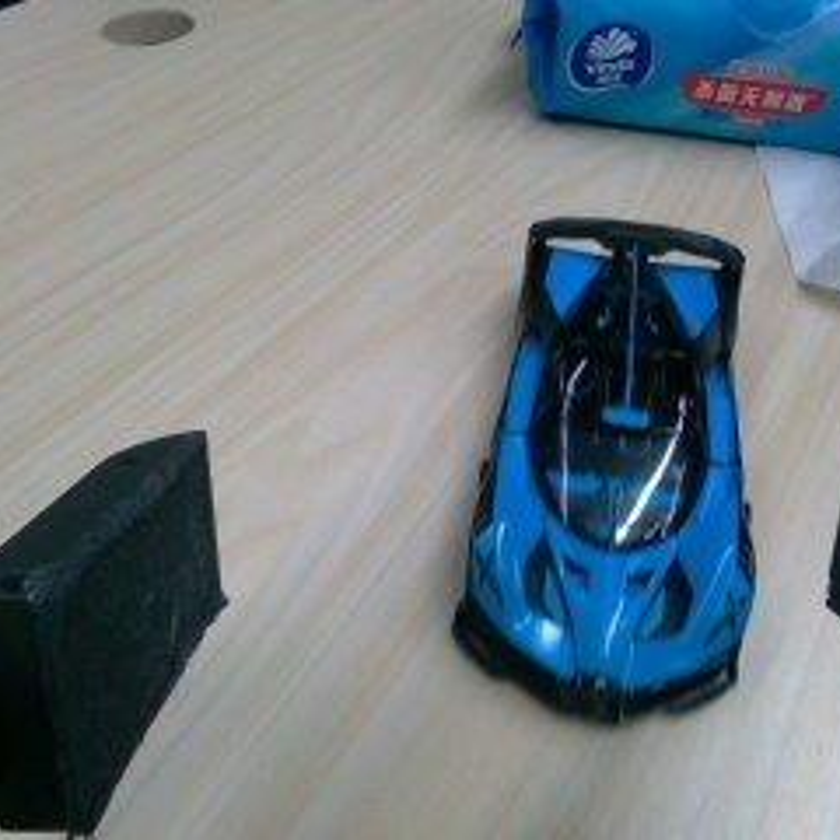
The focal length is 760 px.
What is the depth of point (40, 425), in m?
0.23
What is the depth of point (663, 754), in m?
0.17
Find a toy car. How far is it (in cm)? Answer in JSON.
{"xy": [603, 607], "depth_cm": 17.2}
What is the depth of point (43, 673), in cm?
6.3
